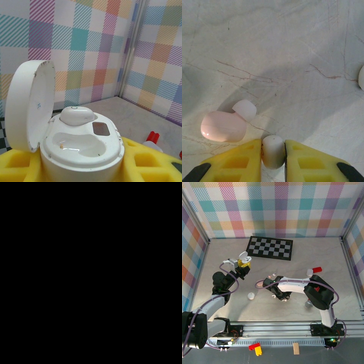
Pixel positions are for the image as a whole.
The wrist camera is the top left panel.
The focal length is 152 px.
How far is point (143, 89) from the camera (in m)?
0.875
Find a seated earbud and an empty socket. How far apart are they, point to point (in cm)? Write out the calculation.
Seated earbud: at (75, 114), depth: about 8.6 cm
Empty socket: at (75, 145), depth: about 6.6 cm
Offset in the image plane: about 1.0 cm
Depth offset = 8.6 - 6.6 = 2.0 cm
Total distance = sqrt(offset in the image plane^2 + depth offset^2) = sqrt(1.0^2 + 2.0^2) = 2.2 cm
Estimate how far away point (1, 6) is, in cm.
42.0
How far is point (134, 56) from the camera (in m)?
0.892
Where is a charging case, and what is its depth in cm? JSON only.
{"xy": [112, 145], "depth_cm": 6.5}
